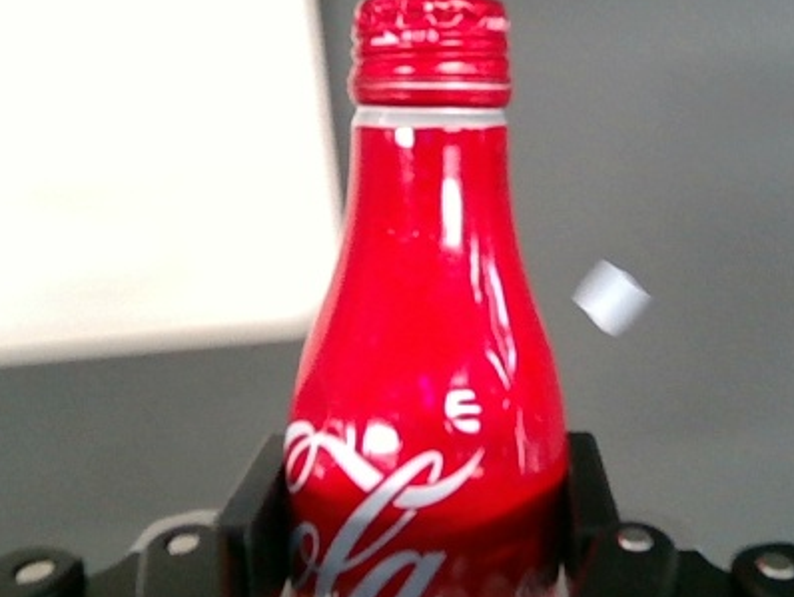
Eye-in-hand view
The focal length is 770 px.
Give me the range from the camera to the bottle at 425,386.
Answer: It's 11.9 centimeters away.
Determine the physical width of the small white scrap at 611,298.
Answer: About 3.6 centimeters.
